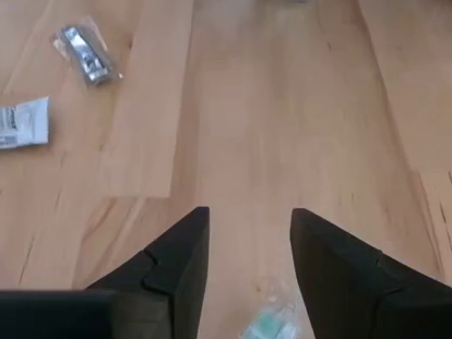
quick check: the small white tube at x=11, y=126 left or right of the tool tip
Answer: From what I can see, left.
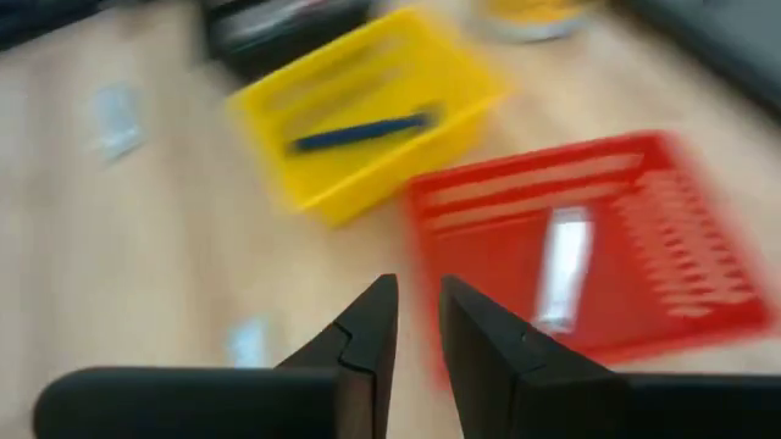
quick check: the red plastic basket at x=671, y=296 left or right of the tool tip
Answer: From what I can see, right.
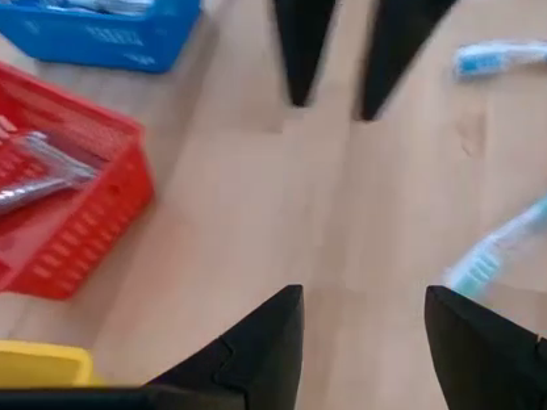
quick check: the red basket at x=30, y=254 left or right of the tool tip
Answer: From what I can see, left.
